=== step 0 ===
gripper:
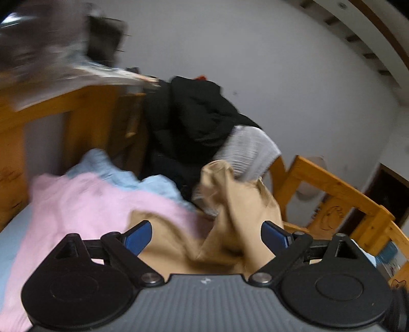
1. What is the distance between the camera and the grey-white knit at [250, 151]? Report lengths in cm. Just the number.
85.3
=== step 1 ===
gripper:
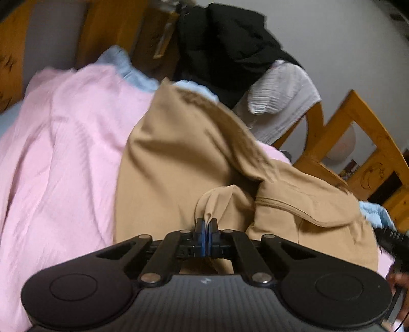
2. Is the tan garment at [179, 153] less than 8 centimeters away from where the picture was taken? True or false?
False.
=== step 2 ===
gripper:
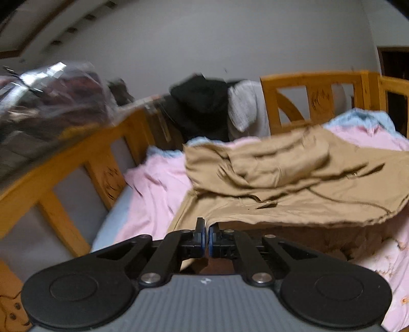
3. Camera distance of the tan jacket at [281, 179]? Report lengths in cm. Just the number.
38.6
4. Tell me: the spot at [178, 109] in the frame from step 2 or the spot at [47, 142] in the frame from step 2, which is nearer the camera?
spot at [47, 142] in the frame from step 2
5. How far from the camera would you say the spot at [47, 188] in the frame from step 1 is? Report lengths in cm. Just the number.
10.8
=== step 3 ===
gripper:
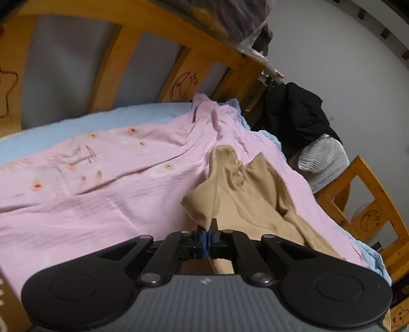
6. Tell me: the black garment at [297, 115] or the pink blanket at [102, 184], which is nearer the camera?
pink blanket
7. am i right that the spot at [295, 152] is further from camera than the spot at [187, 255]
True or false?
True.
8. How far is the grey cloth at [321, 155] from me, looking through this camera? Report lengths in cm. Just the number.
91.8
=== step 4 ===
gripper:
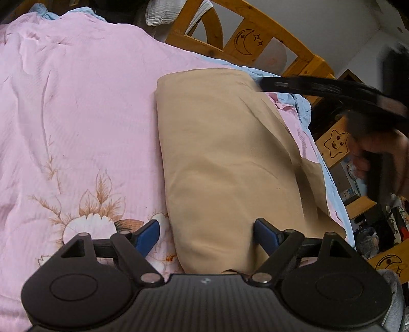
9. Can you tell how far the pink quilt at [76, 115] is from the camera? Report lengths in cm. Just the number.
19.2
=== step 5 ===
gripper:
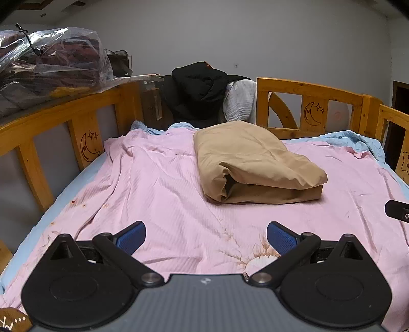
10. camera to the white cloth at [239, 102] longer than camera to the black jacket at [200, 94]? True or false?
True.
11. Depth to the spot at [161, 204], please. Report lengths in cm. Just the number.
35.4
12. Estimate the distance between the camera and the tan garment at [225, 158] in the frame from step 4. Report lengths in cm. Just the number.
16.7
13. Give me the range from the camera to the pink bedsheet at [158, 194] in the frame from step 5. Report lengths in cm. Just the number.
38.0
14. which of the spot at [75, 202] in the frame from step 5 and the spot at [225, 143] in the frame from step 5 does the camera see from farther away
spot at [225, 143] in the frame from step 5
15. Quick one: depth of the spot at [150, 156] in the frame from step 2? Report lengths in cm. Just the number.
70.8
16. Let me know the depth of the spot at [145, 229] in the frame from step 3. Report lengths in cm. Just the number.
20.6
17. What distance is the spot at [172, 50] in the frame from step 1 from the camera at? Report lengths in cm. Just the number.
61.7
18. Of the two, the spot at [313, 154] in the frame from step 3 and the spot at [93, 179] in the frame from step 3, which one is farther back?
spot at [313, 154] in the frame from step 3
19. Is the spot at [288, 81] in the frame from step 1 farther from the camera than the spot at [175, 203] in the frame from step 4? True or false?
True.
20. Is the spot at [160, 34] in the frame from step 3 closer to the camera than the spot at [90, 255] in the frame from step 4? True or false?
False.
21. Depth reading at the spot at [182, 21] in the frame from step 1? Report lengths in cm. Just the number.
50.7
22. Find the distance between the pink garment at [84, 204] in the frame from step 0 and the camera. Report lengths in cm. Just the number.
28.4
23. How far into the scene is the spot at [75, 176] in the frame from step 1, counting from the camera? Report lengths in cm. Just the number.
12.6
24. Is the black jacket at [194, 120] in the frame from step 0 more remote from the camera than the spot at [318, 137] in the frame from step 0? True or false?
False.
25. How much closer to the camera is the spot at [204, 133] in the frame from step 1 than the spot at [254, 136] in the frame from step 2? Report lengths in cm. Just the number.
97.0
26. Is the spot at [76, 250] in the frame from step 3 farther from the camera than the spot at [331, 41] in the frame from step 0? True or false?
False.
